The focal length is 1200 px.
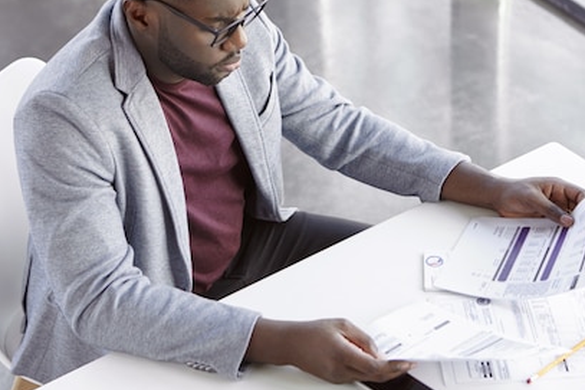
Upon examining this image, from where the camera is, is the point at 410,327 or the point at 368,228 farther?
the point at 368,228

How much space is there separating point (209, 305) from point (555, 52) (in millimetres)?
2882

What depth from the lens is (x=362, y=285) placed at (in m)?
2.19

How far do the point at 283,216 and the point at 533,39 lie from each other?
2.34m

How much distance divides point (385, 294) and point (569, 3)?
299 centimetres

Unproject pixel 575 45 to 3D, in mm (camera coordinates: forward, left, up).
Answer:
(4654, -1107, 584)

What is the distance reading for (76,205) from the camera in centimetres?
213

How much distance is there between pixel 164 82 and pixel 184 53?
17 centimetres

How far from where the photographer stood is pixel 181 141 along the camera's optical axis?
242 centimetres

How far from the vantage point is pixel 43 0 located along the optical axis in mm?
5235

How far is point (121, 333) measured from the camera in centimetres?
209

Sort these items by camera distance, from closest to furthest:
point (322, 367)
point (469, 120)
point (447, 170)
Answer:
1. point (322, 367)
2. point (447, 170)
3. point (469, 120)

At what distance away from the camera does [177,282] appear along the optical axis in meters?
2.43

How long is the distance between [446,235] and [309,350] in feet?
1.51

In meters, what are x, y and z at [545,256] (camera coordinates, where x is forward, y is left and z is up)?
(2.18, -0.46, -0.11)

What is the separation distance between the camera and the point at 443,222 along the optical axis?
2.35 metres

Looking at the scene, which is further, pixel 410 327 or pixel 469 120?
pixel 469 120

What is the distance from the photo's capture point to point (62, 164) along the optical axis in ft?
7.01

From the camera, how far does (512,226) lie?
7.57 feet

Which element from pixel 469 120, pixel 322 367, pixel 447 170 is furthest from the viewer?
pixel 469 120

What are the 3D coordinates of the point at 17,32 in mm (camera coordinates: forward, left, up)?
(5001, 1140, 675)

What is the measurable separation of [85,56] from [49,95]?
11 centimetres
